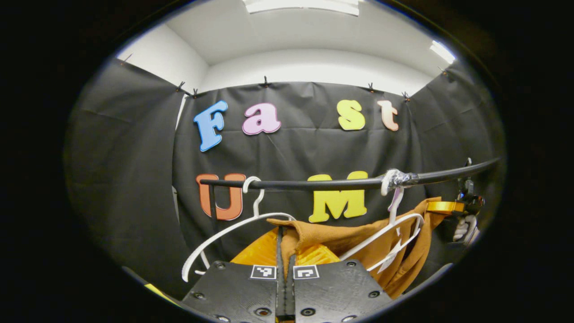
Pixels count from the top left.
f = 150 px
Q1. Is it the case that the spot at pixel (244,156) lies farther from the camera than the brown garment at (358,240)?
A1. yes

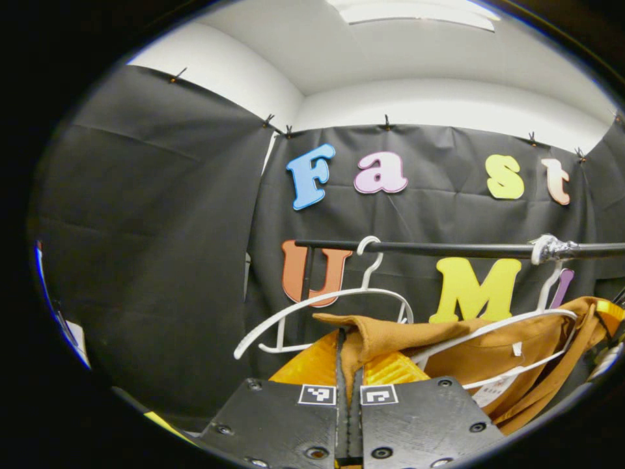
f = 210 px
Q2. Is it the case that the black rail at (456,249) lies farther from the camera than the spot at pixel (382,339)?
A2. yes

